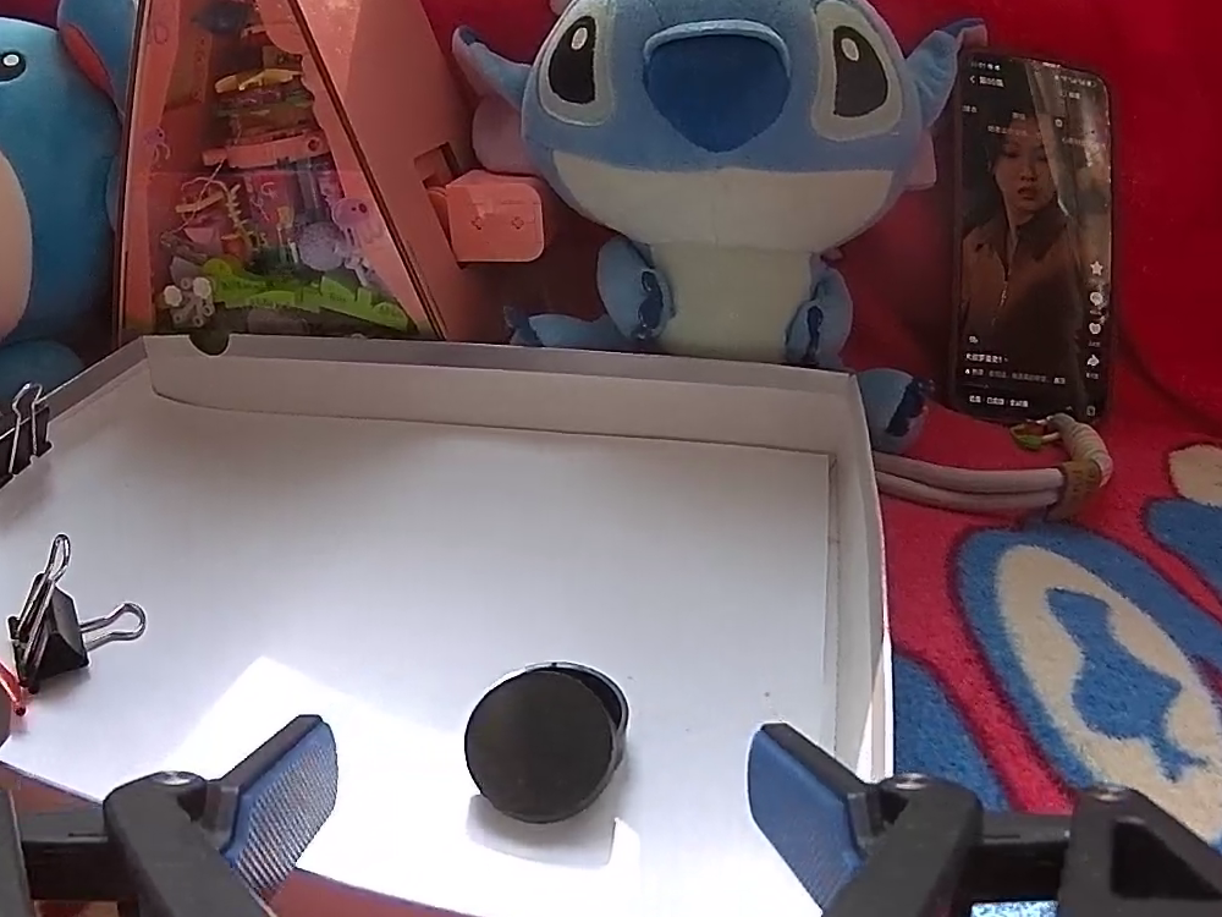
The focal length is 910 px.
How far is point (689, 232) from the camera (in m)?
0.302
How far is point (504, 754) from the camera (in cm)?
19.0
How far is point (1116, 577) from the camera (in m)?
0.251
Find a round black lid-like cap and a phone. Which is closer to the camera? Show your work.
Round black lid-like cap: at (544, 742), depth ≈ 19.0 cm
Phone: at (1033, 235), depth ≈ 33.4 cm
Comparison: 19.0 < 33.4
Answer: round black lid-like cap
